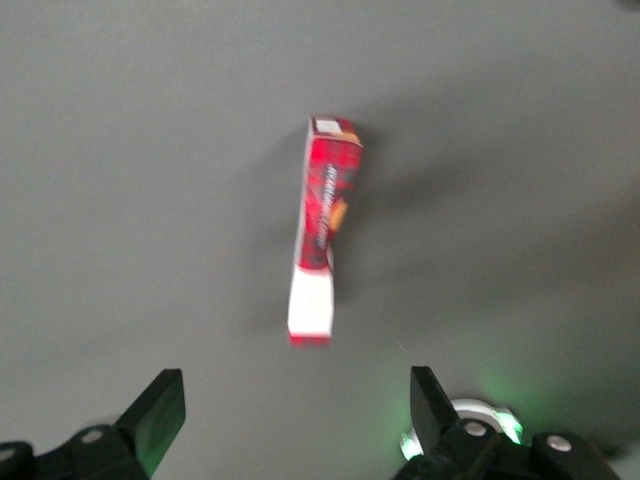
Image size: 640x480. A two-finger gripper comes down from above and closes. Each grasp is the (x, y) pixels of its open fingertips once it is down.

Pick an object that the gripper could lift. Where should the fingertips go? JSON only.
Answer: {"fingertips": [[287, 233], [340, 238]]}

